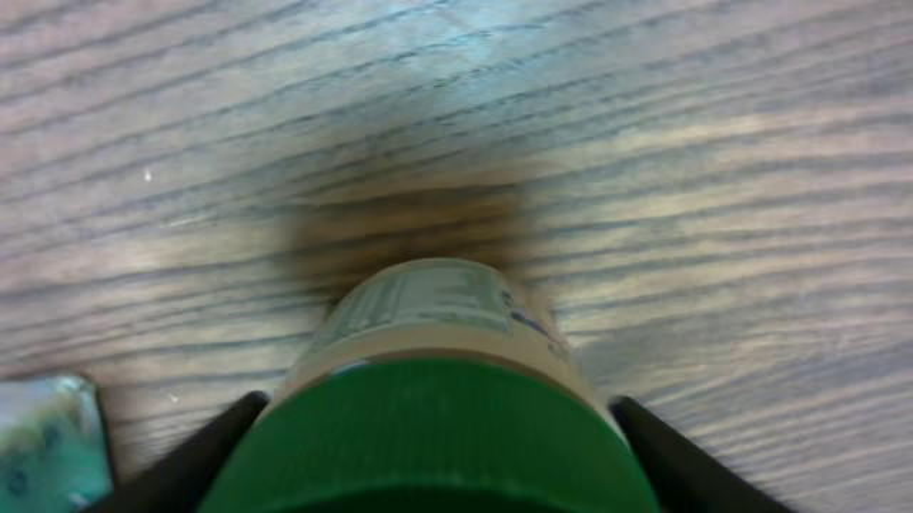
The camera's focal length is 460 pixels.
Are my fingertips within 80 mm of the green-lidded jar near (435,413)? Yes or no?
yes
